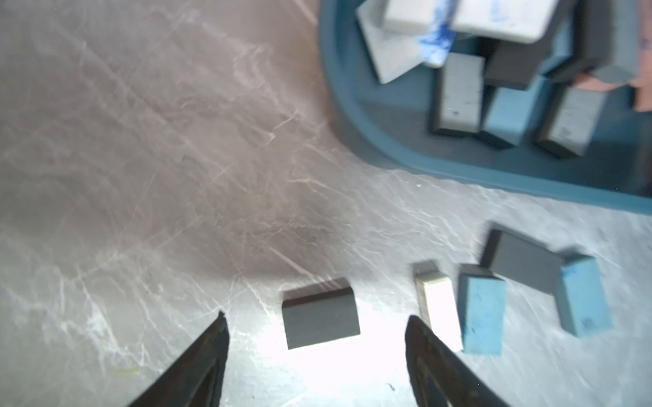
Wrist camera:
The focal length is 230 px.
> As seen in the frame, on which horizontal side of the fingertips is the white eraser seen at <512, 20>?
Right
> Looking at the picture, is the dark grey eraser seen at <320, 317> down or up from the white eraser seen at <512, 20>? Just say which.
Down
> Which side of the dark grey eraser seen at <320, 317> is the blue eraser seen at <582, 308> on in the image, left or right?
Right
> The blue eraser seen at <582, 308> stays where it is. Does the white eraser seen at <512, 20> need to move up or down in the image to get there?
Down
